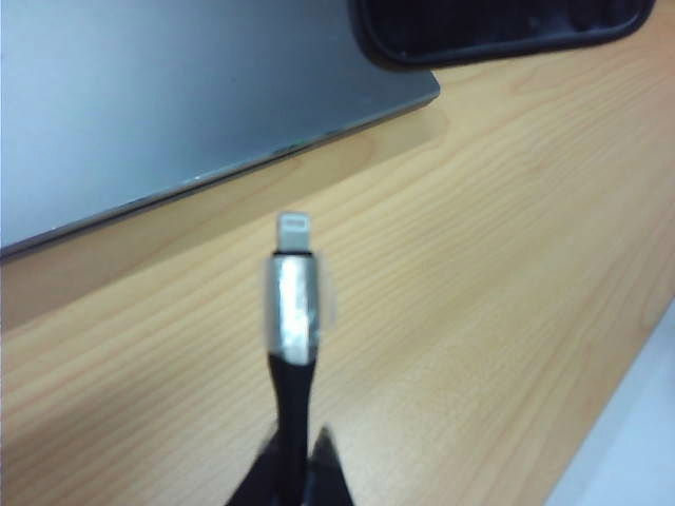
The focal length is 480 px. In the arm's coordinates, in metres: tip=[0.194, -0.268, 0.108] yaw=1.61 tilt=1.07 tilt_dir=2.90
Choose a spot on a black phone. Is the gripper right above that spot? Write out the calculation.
Black phone: pixel (423, 32)
Spot straight below the gripper: (202, 470)
Error right in the image: about 0.008 m
Error up in the image: about 0.085 m
Image right, in the arm's axes = (cos(yaw), sin(yaw)) = (cos(1.61), sin(1.61)) = (-0.039, 0.999)
Image up, in the arm's axes = (-sin(yaw), cos(yaw)) = (-0.999, -0.039)
Move = error right * image right + error up * image up = 0.008 * (-0.039, 0.999) + 0.085 * (-0.999, -0.039) = (-0.085, 0.005) m
Target = tip + move = (0.194, -0.268) + (-0.085, 0.005) = (0.109, -0.263) m
Distance to move = sqrt((-0.085)^2 + 0.005^2) = 0.085 m
Lined up (within 0.02 m)? 0.085 >= 0.02, so no
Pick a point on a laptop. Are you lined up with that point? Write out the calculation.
Laptop: pixel (139, 102)
Spot straight below the gripper: (202, 470)
Error right in the image: about -0.048 m
Error up in the image: about 0.116 m
Image right, in the arm's axes = (cos(yaw), sin(yaw)) = (cos(1.61), sin(1.61)) = (-0.039, 0.999)
Image up, in the arm's axes = (-sin(yaw), cos(yaw)) = (-0.999, -0.039)
Move = error right * image right + error up * image up = -0.048 * (-0.039, 0.999) + 0.116 * (-0.999, -0.039) = (-0.114, -0.052) m
Target = tip + move = (0.194, -0.268) + (-0.114, -0.052) = (0.080, -0.320) m
Distance to move = sqrt((-0.114)^2 + (-0.052)^2) = 0.125 m
Lined up (within 0.02 m)? 0.125 >= 0.02, so no
